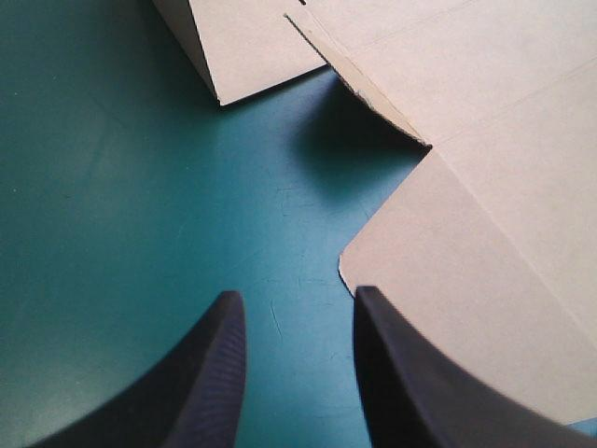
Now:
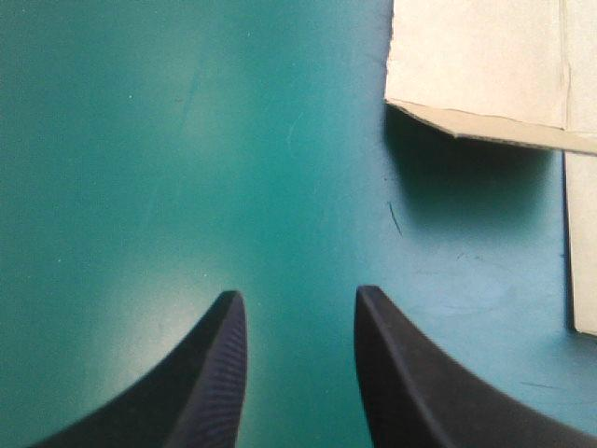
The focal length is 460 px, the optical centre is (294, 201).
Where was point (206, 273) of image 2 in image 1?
[80, 380]
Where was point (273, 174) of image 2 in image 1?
[160, 273]
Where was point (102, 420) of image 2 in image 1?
on the gripper
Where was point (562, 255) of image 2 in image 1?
hidden
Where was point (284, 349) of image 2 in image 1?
out of view
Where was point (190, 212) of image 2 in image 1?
[68, 313]
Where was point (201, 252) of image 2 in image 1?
[76, 357]
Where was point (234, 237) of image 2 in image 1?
[114, 340]
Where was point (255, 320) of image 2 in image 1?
hidden
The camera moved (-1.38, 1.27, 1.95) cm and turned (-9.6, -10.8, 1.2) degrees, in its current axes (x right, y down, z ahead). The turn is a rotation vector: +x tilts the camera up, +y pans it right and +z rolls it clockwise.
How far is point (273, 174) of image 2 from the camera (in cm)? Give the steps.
Same point in image 1: (160, 273)
Lens distortion: small
Corrected for the turn = (160, 273) rotated by (9.6, 10.8, -1.2) degrees = (252, 196)
Parallax in y = 196 - 174 = 22 px
Pixels from centre = 196 - 201 = -5 px
Depth = (focal length * move down - pixels from centre * move ahead) / parallax = (460 * 1.27 - (-5) * 1.95) / 22 = (584.2 - (-9.75)) / 22 = 593.95 / 22 = 27.0 cm
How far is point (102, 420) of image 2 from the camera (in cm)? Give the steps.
Same point in image 1: it moves with the camera, so can't triangulate
Depth by eye: about 6.6 cm
